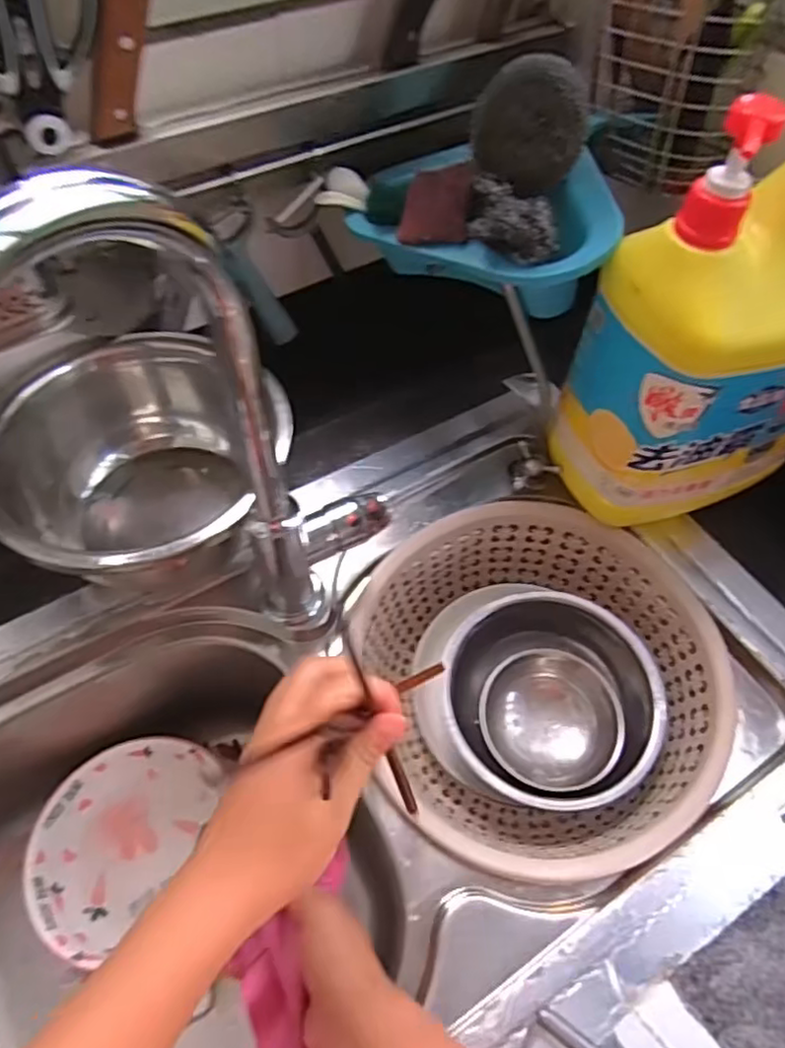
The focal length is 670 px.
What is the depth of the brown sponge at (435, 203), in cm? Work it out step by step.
Edge pixels: (434, 169), (434, 245)
True span ≈ 5.6 cm
Span in pixels = 245 - 169 = 76 px
Depth = focal length × true span / span in pixels = 670 × 5.6 / 76 = 49.4 cm
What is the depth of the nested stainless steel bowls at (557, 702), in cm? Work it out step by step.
Edge pixels: (450, 701), (667, 702)
True span ≈ 18.6 cm
Span in pixels = √((667 - 450)² + (702 - 701)²) = 217 px
Depth = focal length × true span / span in pixels = 670 × 18.6 / 217 = 57.4 cm
